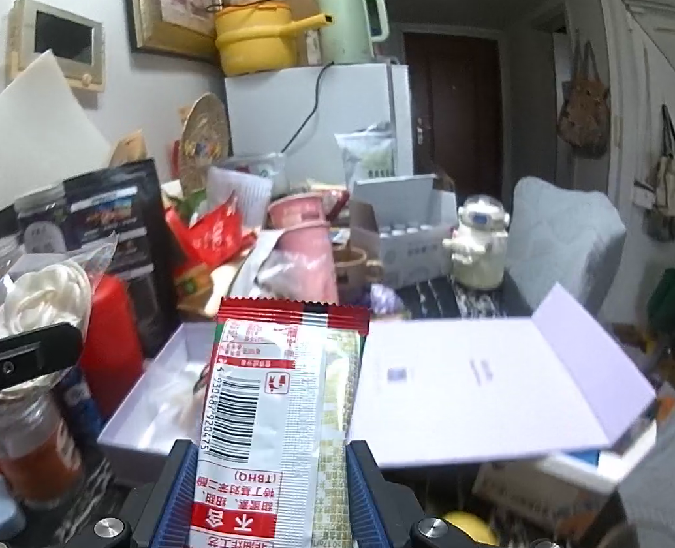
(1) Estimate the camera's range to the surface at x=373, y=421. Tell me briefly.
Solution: About 0.314 m from the camera.
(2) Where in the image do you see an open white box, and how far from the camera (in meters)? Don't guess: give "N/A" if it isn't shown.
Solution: x=175, y=381, 0.454 m
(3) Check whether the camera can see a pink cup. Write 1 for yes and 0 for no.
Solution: 1
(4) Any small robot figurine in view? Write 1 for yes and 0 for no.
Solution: 1
